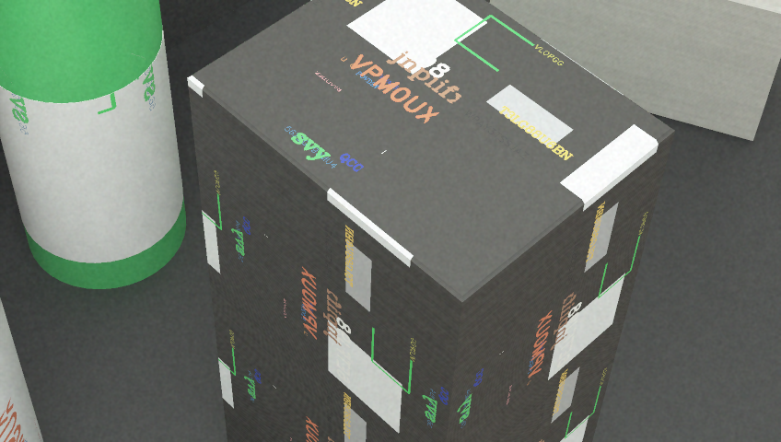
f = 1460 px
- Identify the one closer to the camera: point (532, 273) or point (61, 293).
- point (532, 273)
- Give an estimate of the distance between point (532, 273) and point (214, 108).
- approx. 3.2 inches
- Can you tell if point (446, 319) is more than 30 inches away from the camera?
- no
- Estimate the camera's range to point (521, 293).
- approx. 12.4 inches
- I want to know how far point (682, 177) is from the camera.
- approx. 21.5 inches
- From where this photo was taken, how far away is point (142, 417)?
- approx. 18.6 inches
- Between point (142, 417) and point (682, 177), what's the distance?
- approx. 8.6 inches
